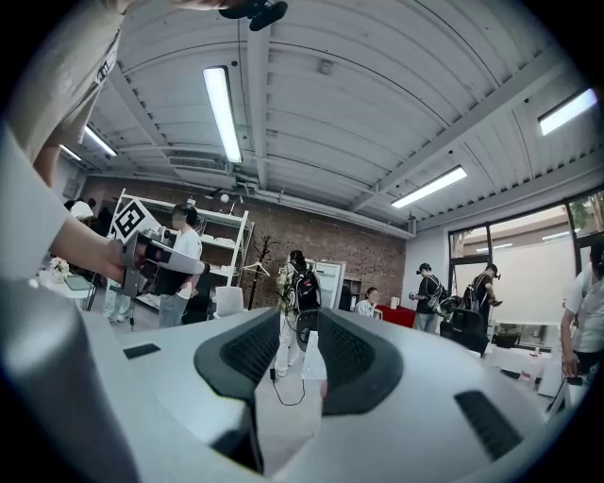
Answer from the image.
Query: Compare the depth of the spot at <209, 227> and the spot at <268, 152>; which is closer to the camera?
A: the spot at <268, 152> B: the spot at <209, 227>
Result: A
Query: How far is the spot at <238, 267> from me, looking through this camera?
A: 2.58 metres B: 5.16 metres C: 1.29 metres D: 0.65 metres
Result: A
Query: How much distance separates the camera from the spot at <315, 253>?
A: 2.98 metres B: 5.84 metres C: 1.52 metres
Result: A
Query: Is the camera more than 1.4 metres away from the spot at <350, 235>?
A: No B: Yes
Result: B
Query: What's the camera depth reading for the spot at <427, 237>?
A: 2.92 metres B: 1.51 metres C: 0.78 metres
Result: A
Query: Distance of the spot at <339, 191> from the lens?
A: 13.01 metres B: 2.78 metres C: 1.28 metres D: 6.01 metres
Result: B
